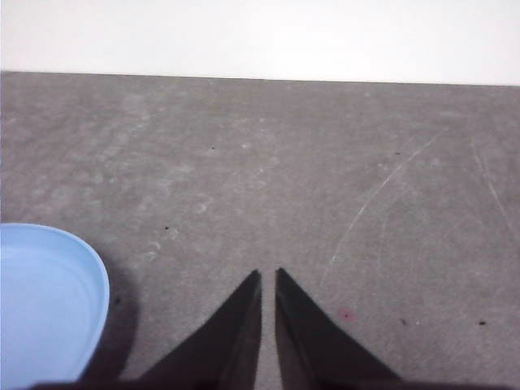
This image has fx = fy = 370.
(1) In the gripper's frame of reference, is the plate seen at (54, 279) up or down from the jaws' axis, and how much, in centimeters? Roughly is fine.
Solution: Move 8 cm down.
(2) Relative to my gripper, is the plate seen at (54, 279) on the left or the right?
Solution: My answer: left.
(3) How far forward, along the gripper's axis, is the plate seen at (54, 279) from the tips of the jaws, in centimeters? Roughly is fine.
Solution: 12 cm ahead.
